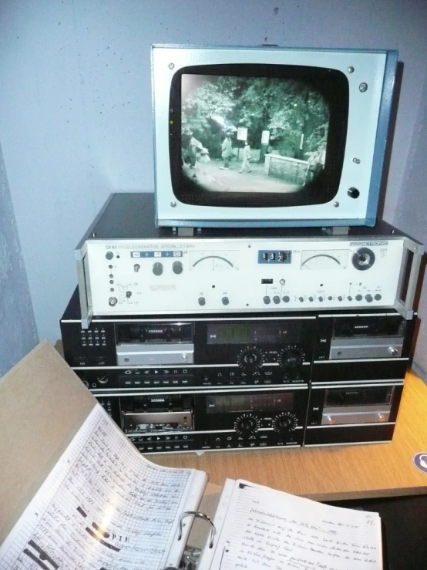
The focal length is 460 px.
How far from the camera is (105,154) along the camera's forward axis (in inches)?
49.6

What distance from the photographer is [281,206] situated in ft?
3.04

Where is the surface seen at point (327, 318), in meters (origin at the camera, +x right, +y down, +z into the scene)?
(0.24, 0.07, 0.95)

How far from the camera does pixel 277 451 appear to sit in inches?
42.4

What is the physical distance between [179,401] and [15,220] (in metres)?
0.71

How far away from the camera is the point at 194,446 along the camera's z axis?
41.4 inches

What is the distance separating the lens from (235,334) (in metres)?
0.96

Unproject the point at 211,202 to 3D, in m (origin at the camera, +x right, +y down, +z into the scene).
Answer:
(0.00, -0.16, 0.91)

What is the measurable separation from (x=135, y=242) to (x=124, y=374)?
293 mm

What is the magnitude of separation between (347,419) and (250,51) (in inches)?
31.5

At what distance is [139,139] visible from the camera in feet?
4.10

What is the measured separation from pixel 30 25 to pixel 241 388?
3.26 ft

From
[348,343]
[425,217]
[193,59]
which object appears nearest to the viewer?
[193,59]

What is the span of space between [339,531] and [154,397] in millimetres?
445

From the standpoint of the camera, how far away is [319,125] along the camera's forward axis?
2.87 feet

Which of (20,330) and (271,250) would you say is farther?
(20,330)

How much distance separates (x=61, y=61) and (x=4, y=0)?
0.56 feet

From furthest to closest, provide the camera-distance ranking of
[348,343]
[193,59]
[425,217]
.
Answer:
[425,217], [348,343], [193,59]

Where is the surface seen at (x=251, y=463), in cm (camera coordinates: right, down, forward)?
(9, 40, 104)

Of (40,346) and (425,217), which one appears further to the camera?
(425,217)

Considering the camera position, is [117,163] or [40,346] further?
[117,163]

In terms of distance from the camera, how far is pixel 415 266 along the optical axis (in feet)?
2.98

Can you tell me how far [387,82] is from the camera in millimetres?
856
